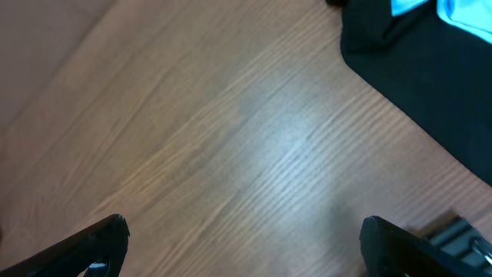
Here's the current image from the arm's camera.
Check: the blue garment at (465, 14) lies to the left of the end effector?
No.
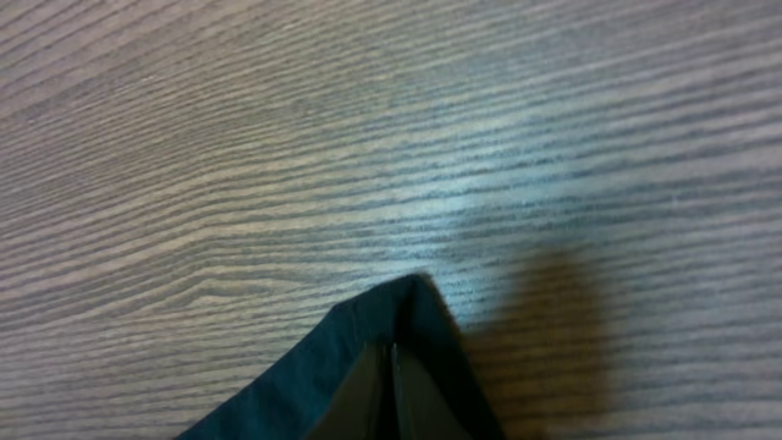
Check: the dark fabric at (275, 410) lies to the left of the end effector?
Yes.
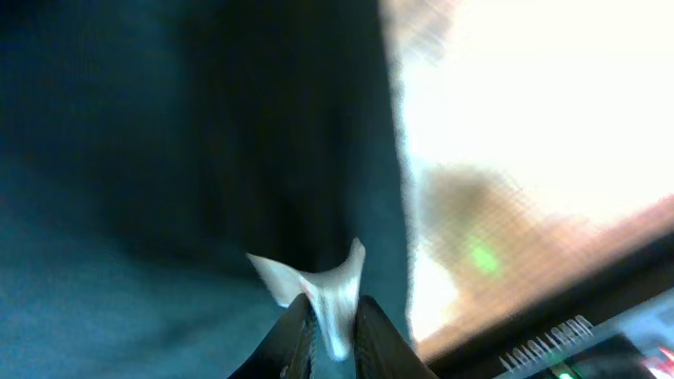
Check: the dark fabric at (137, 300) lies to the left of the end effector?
Yes.
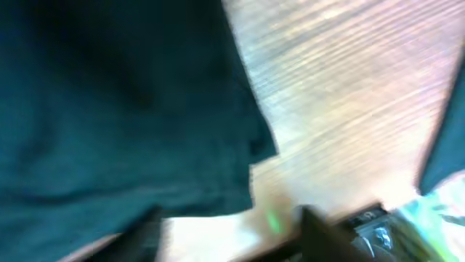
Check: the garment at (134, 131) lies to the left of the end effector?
Yes.
